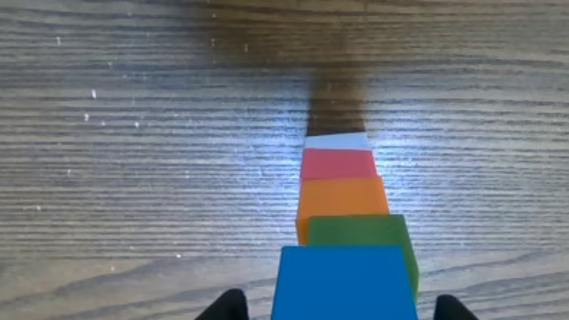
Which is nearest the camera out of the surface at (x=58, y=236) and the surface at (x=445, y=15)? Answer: Of the surface at (x=58, y=236) and the surface at (x=445, y=15), the camera is closer to the surface at (x=445, y=15).
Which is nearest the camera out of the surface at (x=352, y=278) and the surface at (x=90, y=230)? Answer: Of the surface at (x=352, y=278) and the surface at (x=90, y=230), the camera is closer to the surface at (x=352, y=278).
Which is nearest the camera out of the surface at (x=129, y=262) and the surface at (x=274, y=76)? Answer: Of the surface at (x=129, y=262) and the surface at (x=274, y=76), the camera is closer to the surface at (x=274, y=76).
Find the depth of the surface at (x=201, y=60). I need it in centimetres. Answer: Relative to the camera, the surface at (x=201, y=60) sits at a depth of 20 cm.
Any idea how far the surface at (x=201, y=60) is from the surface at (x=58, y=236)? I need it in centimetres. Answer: The distance of the surface at (x=201, y=60) from the surface at (x=58, y=236) is about 11 cm.
